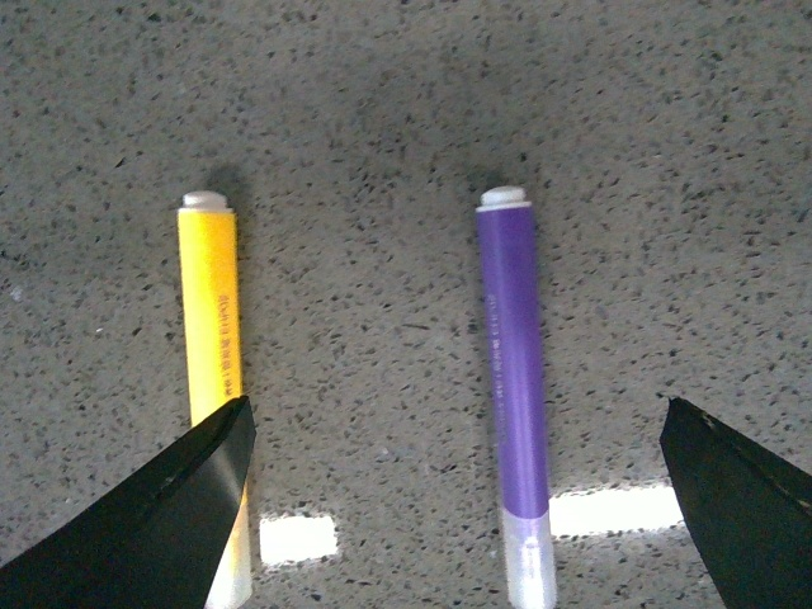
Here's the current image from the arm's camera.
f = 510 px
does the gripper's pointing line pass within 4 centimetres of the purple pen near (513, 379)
Yes.
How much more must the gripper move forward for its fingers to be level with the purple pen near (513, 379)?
I'd say 3.8 centimetres.
